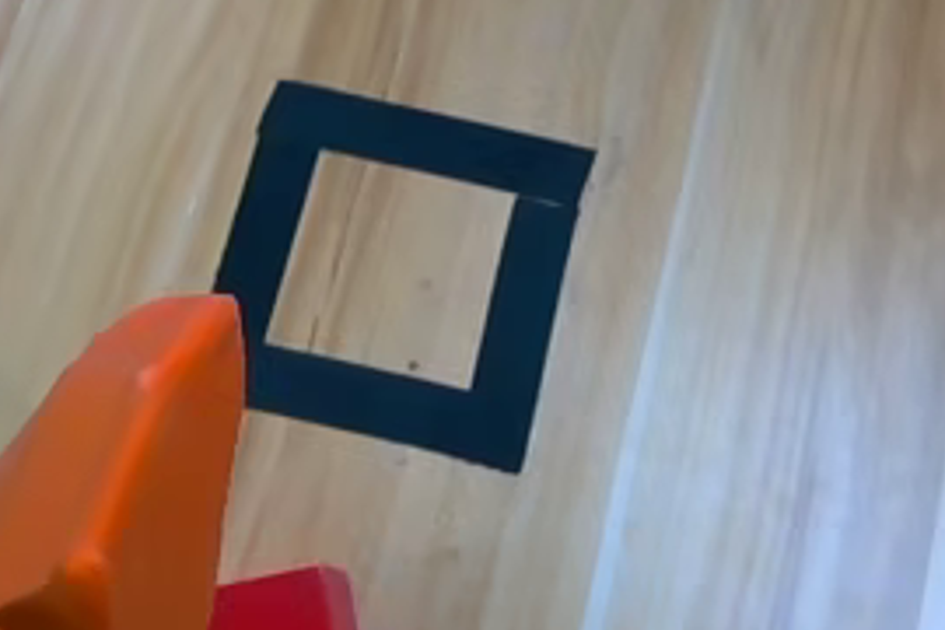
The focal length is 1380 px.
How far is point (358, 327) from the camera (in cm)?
40.9
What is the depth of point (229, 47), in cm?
43.4
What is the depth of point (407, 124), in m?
0.427
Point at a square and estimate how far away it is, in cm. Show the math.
Pixel: (309, 124)
Edge pixels: (230, 237), (554, 311)
Size in pixels = sqrt((554 - 230)^2 + (311 - 237)^2) = 332 px
Actual size ≈ 10.1 cm
Depth = focal length * actual size / size in pixels = 1380 * 10.1 / 332 = 42.0 cm
